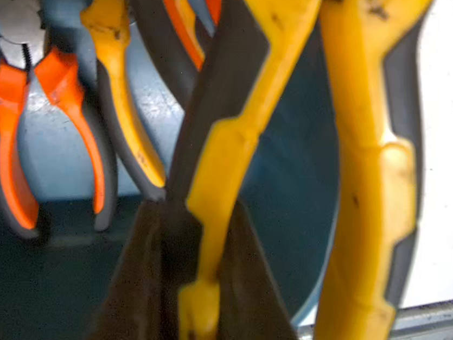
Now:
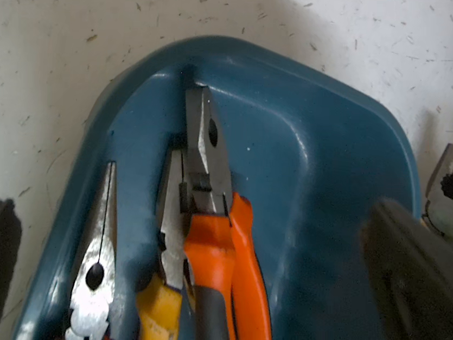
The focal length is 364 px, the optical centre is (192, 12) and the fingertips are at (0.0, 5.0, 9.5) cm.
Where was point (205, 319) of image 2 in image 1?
[139, 6]
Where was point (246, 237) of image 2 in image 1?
out of view
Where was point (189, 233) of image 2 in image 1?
out of view
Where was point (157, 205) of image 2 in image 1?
out of view
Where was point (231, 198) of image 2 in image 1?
out of view
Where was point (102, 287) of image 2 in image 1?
out of view
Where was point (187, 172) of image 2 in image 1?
out of view
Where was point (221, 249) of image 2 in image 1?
out of view
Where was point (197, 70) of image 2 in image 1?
out of view
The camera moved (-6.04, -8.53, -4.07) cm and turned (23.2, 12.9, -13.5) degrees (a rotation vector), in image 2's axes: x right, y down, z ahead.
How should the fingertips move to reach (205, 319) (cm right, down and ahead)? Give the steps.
Same point in image 1: (139, 6)
Lens distortion: small, but non-square pixels can throw off triangulation
Estimated depth: about 16.0 cm
Right of the camera: about 0.6 cm
Down from the camera: about 12.6 cm
Offset = (right, down, depth) - fingertips = (0.6, 12.6, 16.0) - (0.0, 5.0, 9.5) = (0.6, 7.6, 6.5) cm
Between the fingers? no
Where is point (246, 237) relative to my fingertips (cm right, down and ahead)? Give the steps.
Same point in image 1: out of view, so can't triangulate
Estimated depth: about 18.3 cm
Right of the camera: about 2.7 cm
Down from the camera: about 10.6 cm
Offset = (right, down, depth) - fingertips = (2.7, 10.6, 18.3) - (0.0, 5.0, 9.5) = (2.7, 5.6, 8.8) cm
Between the fingers? no
